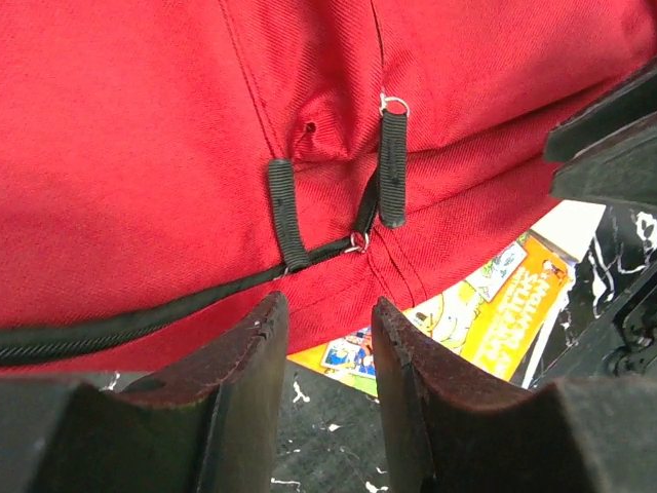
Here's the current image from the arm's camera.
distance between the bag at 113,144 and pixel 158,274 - 4.5 cm
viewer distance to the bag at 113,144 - 14.4 cm
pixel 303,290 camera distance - 19.3 cm
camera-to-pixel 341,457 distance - 27.6 cm
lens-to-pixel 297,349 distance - 19.3 cm
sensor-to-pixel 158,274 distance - 15.1 cm
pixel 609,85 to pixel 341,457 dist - 25.9 cm
